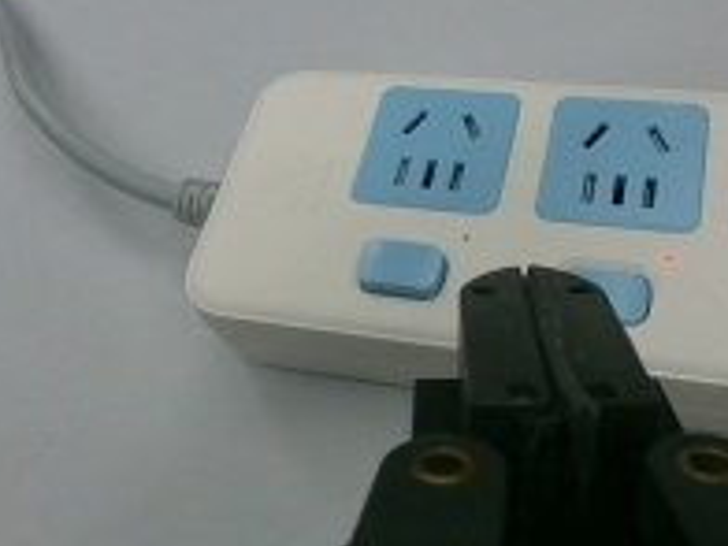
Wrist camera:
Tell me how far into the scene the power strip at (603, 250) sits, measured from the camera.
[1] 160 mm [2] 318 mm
1
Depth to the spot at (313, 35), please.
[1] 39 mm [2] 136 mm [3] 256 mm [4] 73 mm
3
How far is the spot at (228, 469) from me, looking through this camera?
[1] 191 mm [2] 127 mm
1
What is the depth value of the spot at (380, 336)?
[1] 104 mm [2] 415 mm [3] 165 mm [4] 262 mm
3
